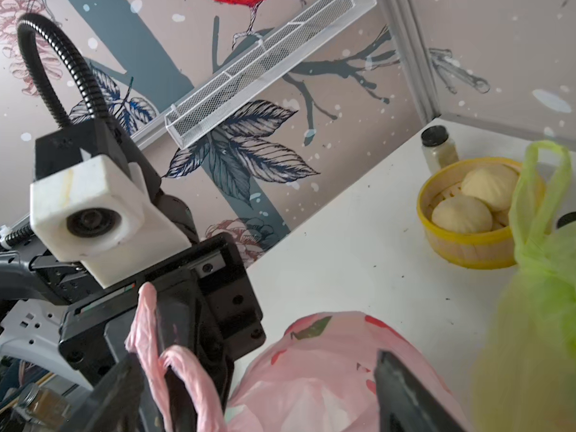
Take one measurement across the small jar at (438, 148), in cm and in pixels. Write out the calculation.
Actual size ~ 7.3 cm
Endpoints: (430, 126), (445, 167)
Apparent size = sqrt((445 - 430)**2 + (167 - 126)**2) = 44 px
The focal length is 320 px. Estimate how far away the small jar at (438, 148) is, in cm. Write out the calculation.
Depth = focal length * actual size / apparent size = 320 * 7.3 / 44 = 53.1 cm
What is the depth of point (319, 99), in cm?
75.2
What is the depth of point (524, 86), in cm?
58.7
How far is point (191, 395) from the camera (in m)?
0.132
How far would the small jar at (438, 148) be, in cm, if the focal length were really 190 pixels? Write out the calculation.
Depth = focal length * actual size / apparent size = 190 * 7.3 / 44 = 31.5 cm
